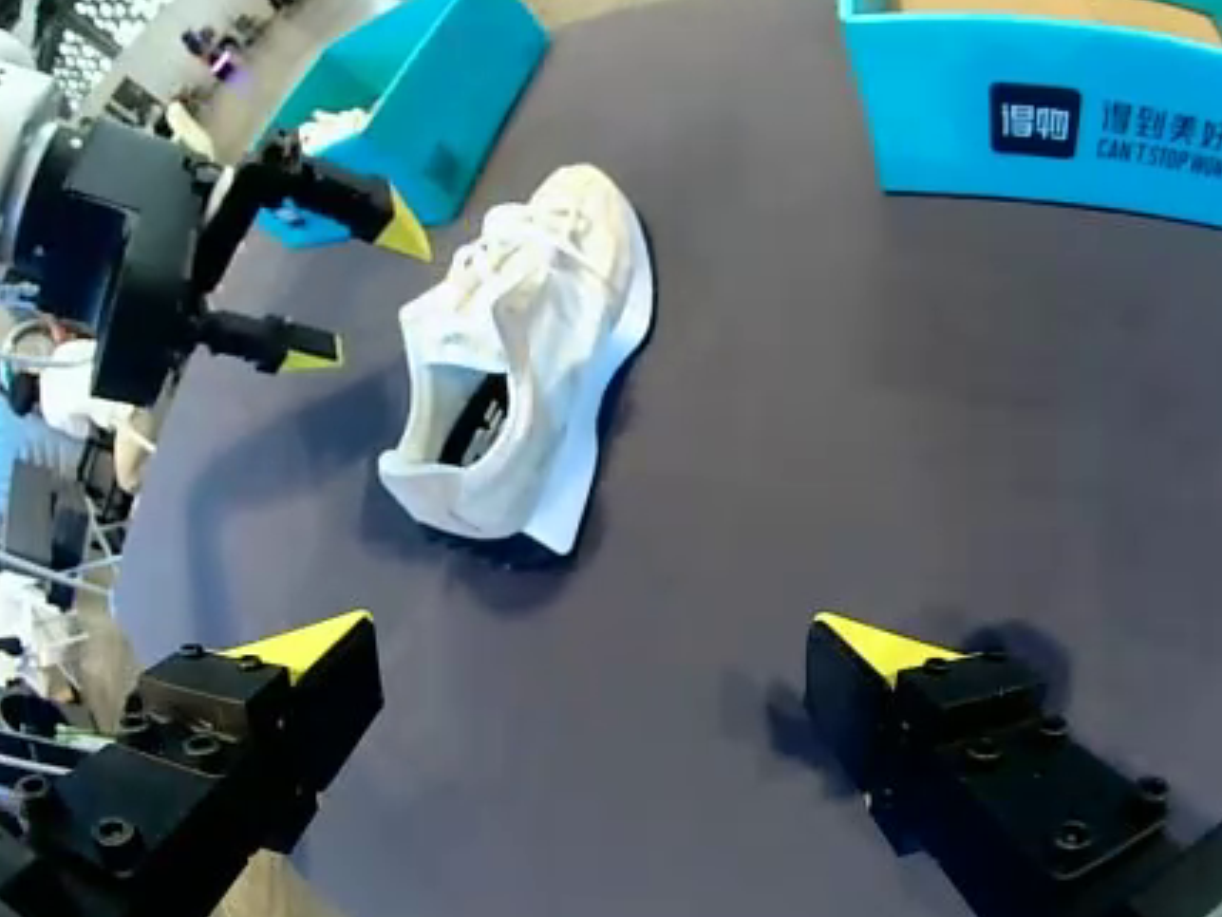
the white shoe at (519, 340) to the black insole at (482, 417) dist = 3.2 in
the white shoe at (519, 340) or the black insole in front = The white shoe
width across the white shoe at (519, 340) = 5.3 in
